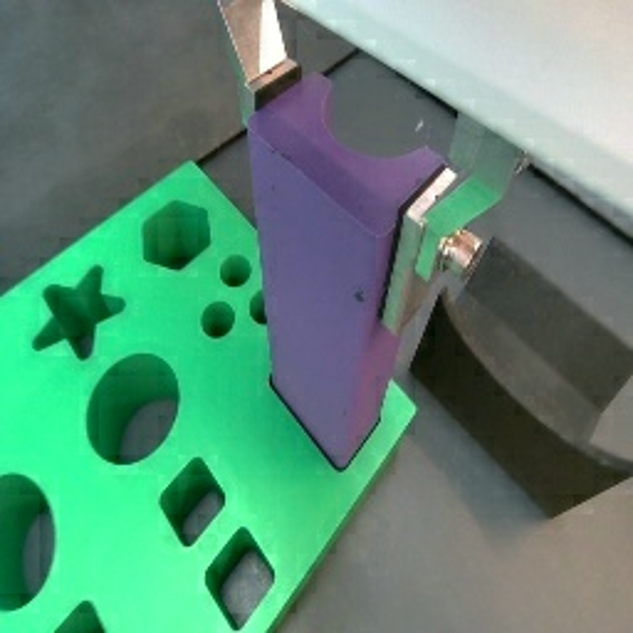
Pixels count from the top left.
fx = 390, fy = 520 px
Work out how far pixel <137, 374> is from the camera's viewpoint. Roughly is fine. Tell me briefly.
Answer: Roughly 25cm from the viewpoint.
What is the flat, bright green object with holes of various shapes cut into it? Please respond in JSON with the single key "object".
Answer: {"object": "shape-sorting board"}
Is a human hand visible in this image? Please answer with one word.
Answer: No
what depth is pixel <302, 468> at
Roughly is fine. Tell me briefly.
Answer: Its depth is about 21cm.
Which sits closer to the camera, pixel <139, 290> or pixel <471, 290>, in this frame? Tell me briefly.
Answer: It looks like pixel <139, 290> is nearer.
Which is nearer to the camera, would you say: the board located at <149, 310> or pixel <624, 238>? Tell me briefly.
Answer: The board located at <149, 310>, I think.
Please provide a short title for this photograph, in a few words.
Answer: Gripper Inserting Block into Shape Board
